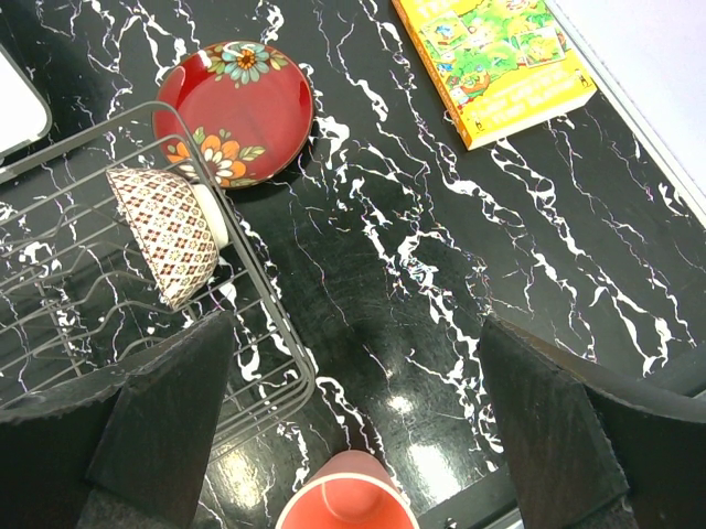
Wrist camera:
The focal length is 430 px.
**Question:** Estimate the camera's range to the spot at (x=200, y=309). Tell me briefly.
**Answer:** From the lens, the spot at (x=200, y=309) is about 401 mm away.

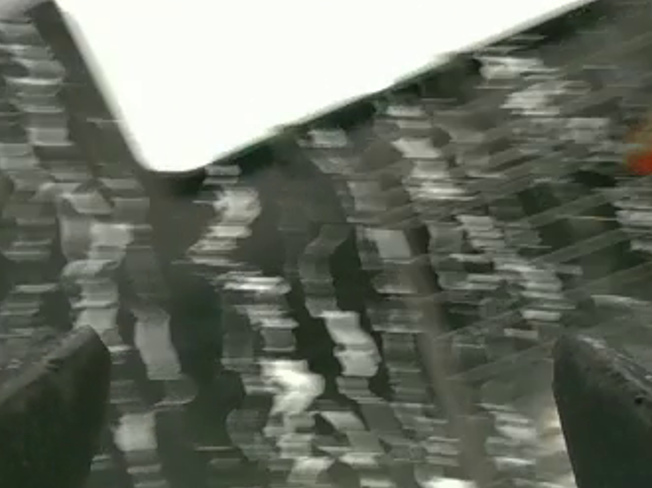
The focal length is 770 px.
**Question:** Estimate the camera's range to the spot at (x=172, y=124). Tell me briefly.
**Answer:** From the lens, the spot at (x=172, y=124) is about 588 mm away.

